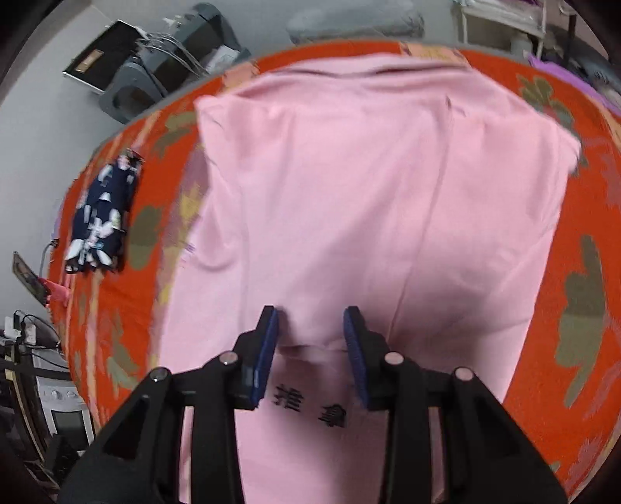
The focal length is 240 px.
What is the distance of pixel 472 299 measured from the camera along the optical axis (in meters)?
0.106

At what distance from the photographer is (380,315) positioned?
4.80 inches

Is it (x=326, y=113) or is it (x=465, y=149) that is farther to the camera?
(x=326, y=113)

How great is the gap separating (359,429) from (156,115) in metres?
0.531

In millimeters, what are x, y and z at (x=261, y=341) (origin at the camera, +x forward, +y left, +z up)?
(90, 20, -36)

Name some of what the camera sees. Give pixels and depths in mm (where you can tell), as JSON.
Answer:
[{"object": "pink garment", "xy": [368, 217], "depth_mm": 133}, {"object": "dark blue patterned garment", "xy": [101, 217]}]

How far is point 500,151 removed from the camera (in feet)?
0.365

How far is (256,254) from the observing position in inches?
6.10

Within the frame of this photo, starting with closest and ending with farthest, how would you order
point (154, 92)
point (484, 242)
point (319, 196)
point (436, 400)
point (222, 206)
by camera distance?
point (436, 400), point (484, 242), point (319, 196), point (222, 206), point (154, 92)

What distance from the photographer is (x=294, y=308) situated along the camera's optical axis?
0.136m

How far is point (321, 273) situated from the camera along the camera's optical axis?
0.444 ft

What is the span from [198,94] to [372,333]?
0.380m

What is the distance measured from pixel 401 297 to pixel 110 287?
0.354 metres

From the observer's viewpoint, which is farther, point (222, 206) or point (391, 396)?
point (222, 206)

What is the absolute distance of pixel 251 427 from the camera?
129mm

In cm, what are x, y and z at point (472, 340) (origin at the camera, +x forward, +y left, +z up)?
(10.1, -8.7, -4.8)

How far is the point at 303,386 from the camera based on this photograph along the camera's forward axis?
12.6 centimetres

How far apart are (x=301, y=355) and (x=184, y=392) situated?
8.0 centimetres
